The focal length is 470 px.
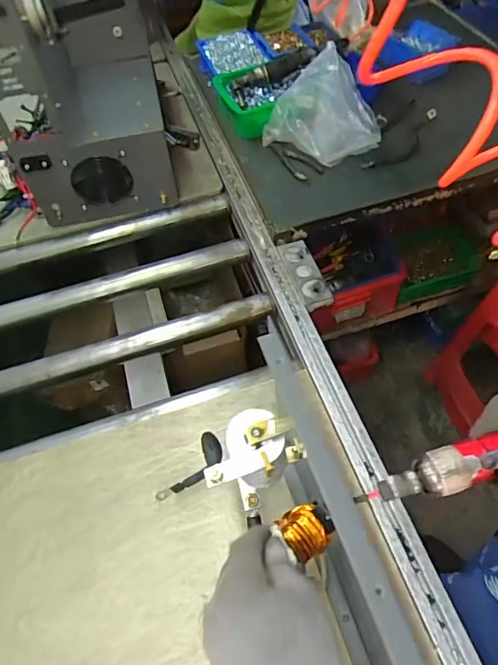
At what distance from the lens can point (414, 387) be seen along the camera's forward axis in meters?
1.430

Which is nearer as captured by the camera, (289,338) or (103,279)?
(289,338)

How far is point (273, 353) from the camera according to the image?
0.452 m

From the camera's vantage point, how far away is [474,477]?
0.434 metres

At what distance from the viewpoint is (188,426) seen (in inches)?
27.50

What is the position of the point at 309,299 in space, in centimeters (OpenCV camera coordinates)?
(10.5, -5.8, 82.3)

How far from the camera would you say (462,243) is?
4.457ft

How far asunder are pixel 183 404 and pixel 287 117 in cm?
66.4

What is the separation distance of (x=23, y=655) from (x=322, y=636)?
457mm

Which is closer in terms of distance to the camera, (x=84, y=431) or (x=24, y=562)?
(x=24, y=562)

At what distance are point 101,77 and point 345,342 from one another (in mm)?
909

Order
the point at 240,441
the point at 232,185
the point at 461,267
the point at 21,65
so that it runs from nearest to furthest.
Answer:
the point at 240,441
the point at 21,65
the point at 232,185
the point at 461,267

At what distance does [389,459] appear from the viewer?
4.332 feet

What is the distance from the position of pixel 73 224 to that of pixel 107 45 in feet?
1.181

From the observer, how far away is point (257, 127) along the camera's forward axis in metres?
1.049

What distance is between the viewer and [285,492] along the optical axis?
0.648 meters

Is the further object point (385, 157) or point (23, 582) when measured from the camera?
point (385, 157)

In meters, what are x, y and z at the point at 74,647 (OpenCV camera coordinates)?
(-0.208, 0.376, 0.563)

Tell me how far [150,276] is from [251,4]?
1090 mm

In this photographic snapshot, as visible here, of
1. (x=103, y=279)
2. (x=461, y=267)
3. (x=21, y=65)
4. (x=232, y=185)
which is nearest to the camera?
(x=21, y=65)

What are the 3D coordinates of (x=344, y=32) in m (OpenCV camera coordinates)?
(0.246, -0.772, 1.216)

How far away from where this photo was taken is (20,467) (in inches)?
26.76

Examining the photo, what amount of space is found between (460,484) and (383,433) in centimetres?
97.6
